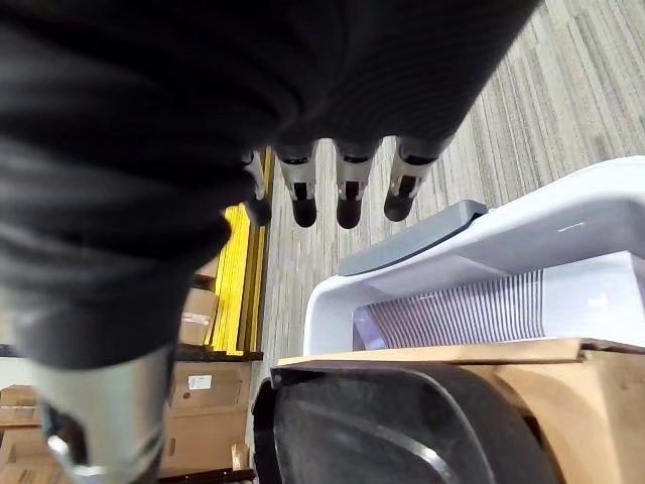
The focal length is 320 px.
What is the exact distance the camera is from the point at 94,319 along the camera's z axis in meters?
0.063

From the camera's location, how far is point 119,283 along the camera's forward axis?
2.44 inches

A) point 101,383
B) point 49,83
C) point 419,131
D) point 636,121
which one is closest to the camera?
point 49,83

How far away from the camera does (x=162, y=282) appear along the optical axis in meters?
0.066

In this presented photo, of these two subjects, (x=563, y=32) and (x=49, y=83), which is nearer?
(x=49, y=83)

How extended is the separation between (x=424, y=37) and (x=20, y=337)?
4.12 inches

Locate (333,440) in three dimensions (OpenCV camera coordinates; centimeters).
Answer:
(1.9, 13.8, 24.3)

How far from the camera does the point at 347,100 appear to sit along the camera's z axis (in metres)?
0.076

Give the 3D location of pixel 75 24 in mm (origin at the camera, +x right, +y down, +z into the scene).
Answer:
(-34, -34, 46)

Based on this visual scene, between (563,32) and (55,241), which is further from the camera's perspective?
(563,32)

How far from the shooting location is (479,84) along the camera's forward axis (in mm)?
85

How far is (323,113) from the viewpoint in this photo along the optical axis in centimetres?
7.8

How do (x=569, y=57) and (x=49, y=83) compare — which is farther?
(x=569, y=57)

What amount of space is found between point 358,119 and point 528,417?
15.8cm

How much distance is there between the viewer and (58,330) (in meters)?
0.065

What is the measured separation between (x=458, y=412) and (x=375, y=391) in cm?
8.0

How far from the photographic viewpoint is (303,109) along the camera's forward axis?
2.82 inches

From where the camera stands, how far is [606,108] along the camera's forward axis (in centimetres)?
58.8

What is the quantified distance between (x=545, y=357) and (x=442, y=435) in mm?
66

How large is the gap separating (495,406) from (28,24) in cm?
14.3

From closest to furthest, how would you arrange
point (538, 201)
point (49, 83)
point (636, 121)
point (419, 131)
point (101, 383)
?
point (49, 83) → point (101, 383) → point (419, 131) → point (538, 201) → point (636, 121)

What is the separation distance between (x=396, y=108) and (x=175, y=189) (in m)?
0.059

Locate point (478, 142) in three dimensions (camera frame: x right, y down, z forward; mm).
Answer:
(435, -298, 812)
